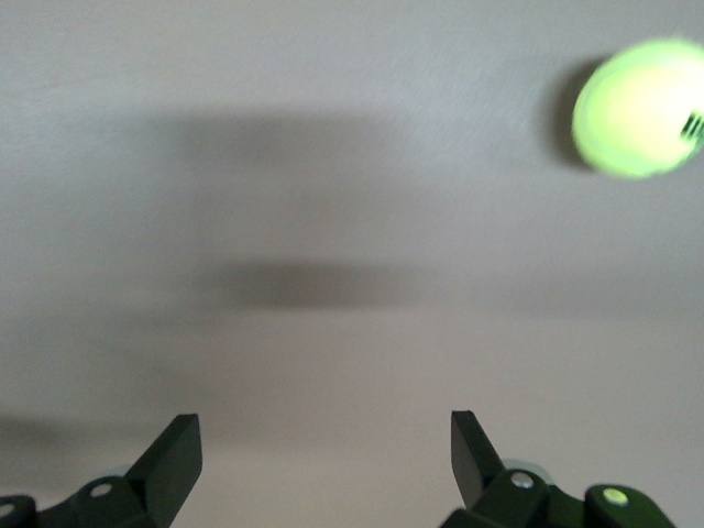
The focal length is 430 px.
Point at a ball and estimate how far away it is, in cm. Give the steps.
Position in the image: (640, 107)
Endpoints: (637, 44), (637, 178)
Span in pixels = 178 - 44 = 134 px
Real span ≈ 6.7 cm
Distance from the camera = focal length × real span / span in pixels = 430 × 6.7 / 134 = 21.5 cm
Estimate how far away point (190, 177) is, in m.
0.28
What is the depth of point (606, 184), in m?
0.27
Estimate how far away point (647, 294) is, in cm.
29.1
